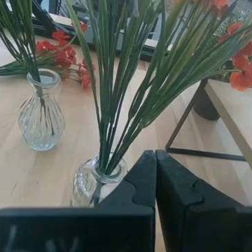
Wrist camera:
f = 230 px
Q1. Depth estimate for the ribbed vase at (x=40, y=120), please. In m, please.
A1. About 0.304 metres.

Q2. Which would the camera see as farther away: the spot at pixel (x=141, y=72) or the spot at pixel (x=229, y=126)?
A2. The spot at pixel (x=141, y=72).

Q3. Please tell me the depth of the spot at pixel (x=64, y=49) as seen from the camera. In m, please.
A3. About 0.471 metres.

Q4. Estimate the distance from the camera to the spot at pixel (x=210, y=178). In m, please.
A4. About 0.373 metres.

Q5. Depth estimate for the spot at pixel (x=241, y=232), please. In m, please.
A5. About 0.036 metres.

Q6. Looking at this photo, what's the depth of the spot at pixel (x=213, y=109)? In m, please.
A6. About 0.479 metres.

